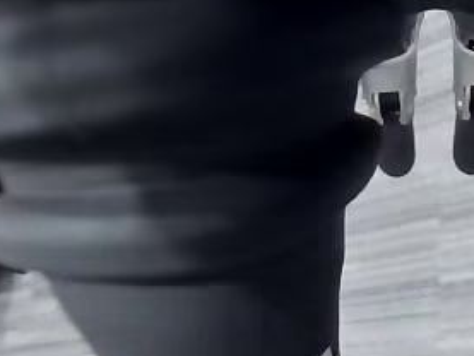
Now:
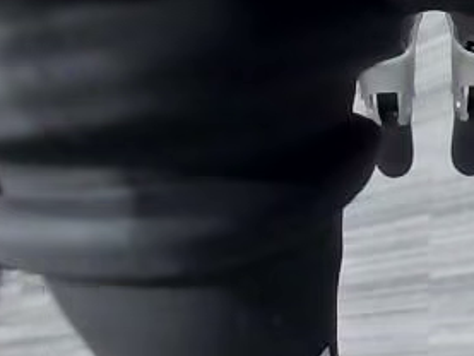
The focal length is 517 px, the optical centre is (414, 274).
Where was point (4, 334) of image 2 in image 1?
[16, 339]
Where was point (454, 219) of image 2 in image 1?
[462, 223]
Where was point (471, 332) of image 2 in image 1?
out of view
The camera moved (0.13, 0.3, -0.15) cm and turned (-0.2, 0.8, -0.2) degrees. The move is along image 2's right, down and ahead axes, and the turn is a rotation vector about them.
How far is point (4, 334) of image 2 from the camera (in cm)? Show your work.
Match in image 1: (16, 339)
Lens distortion: small
Without the rotation = (16, 339) rotated by (0.2, -0.8, 0.2) degrees = (4, 336)
Shift in y = 336 - 334 = 2 px, too small to triangulate
Depth ≈ 145.4 cm
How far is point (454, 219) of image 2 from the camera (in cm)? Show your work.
Match in image 1: (462, 223)
Lens distortion: small
Without the rotation = (462, 223) rotated by (0.2, -0.8, 0.2) degrees = (455, 221)
Shift in y = 221 - 219 = 2 px, too small to triangulate
Depth ≈ 71.9 cm
